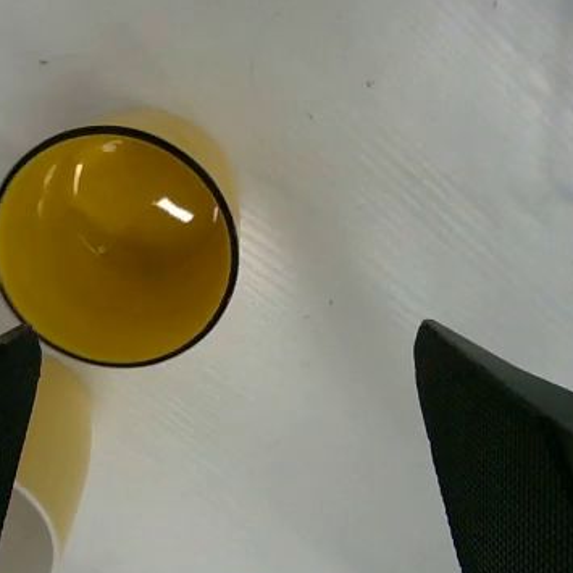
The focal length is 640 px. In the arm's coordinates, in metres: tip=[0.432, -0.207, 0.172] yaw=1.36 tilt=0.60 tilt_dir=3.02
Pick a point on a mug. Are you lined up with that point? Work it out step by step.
Mug: pixel (55, 449)
Where the gripper would land if it went straight down: (237, 251)
Gap right in the picture ≈ -0.079 m
Gap up in the picture ≈ -0.091 m
Picture right, in the arm's axes = (cos(yaw), sin(yaw)) = (cos(1.36), sin(1.36)) = (0.209, 0.978)
Picture up, in the arm's axes = (-sin(yaw), cos(yaw)) = (-0.978, 0.209)
Move = gap right × picture right + gap up × picture up = -0.079 × (0.209, 0.978) + (-0.091) × (-0.978, 0.209) = (0.072, -0.096) m
Target = tip + move = (0.432, -0.207) + (0.072, -0.096) = (0.504, -0.303) m
Distance to move = √(0.072² + (-0.096)²) = 0.120 m
Lined up (within 0.02 m)? 0.120 ≥ 0.02, so no
